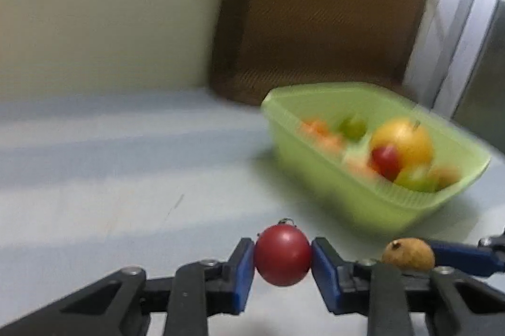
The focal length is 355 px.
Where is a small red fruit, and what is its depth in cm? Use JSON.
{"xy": [283, 261], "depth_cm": 14.3}
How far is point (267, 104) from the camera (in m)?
0.290
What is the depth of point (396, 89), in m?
0.594
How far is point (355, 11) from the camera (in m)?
0.485
